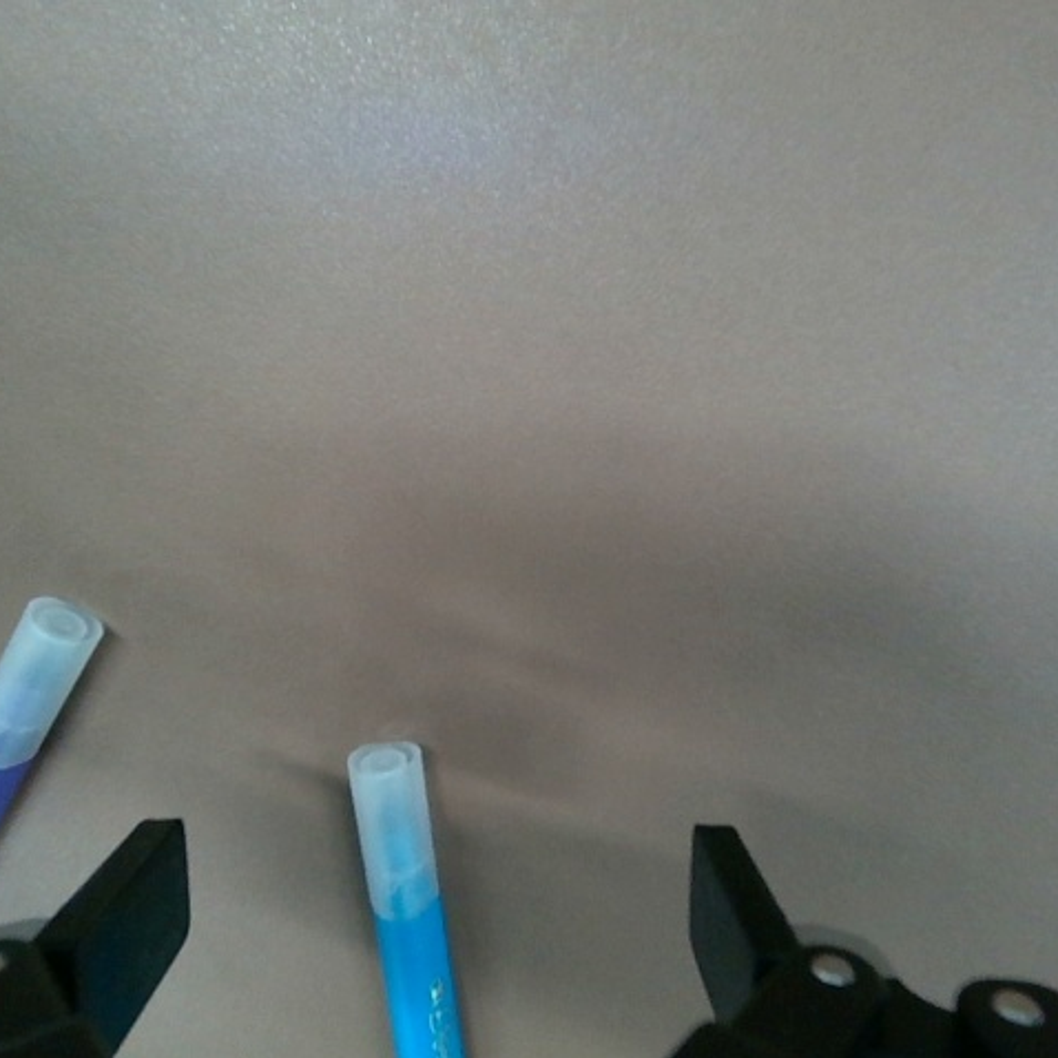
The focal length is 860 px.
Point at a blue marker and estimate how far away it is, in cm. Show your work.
Pixel: (401, 906)
Endpoints: (373, 909), (441, 899)
Span in the image = √((441 − 373)² + (909 − 899)²) = 69 px
True span ≈ 1.5 cm
Depth = focal length × true span / span in the image = 860 × 1.5 / 69 = 18.7 cm
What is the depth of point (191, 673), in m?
0.18
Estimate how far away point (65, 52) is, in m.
0.15
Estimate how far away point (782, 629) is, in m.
0.17
